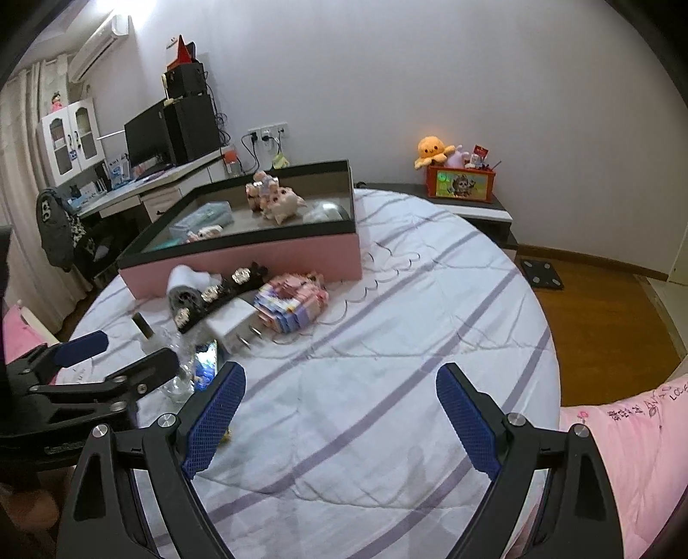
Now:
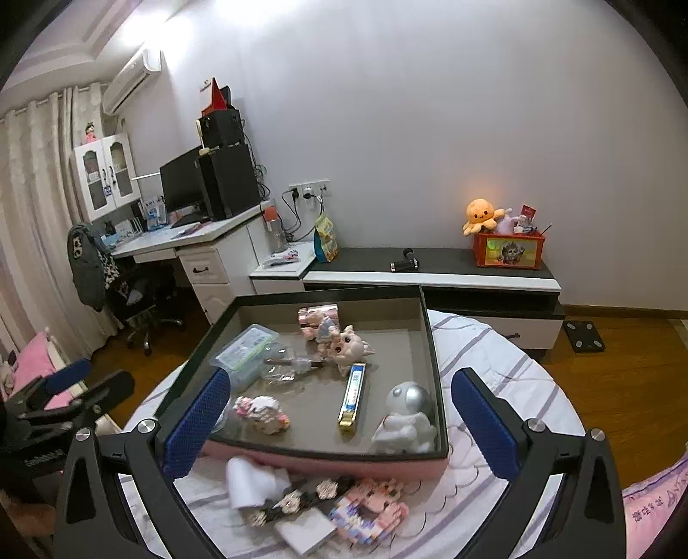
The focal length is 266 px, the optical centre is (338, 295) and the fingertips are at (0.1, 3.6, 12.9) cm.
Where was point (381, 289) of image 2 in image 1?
[316, 165]
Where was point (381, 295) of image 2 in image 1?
[316, 170]
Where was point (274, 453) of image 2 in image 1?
[209, 250]
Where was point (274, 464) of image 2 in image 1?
[210, 270]
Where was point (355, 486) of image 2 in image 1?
[277, 276]
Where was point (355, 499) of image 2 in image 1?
[276, 284]
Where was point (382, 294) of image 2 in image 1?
[316, 169]
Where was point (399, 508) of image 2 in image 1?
[318, 288]
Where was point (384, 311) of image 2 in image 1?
[319, 185]
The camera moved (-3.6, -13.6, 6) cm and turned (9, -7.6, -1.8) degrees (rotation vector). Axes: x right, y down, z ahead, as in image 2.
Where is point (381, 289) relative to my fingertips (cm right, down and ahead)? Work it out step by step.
Same point in image 1: (316, 165)
Lens distortion: too large to triangulate
Depth ≈ 35.6 cm
Right of the camera = (x - centre x) * depth / focal length = (381 - 338) * 35.6 / 266 = 5.8 cm
Down from the camera = (y - centre y) * depth / focal length = (289 - 295) * 35.6 / 266 = -0.8 cm
Offset = (right, down, depth) - fingertips = (5.8, -0.8, 35.6) - (0.1, 3.6, 12.9) = (5.7, -4.4, 22.7) cm
If I closed now, would that point be between the fingertips? no
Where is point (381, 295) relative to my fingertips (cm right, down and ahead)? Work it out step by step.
Same point in image 1: (316, 170)
Lens distortion: too large to triangulate
Depth ≈ 35.9 cm
Right of the camera = (x - centre x) * depth / focal length = (381 - 338) * 35.9 / 266 = 5.8 cm
Down from the camera = (y - centre y) * depth / focal length = (295 - 295) * 35.9 / 266 = 0.0 cm
Offset = (right, down, depth) - fingertips = (5.8, 0.0, 35.9) - (0.1, 3.6, 12.9) = (5.7, -3.6, 23.0) cm
If I closed now, would that point be between the fingertips? no
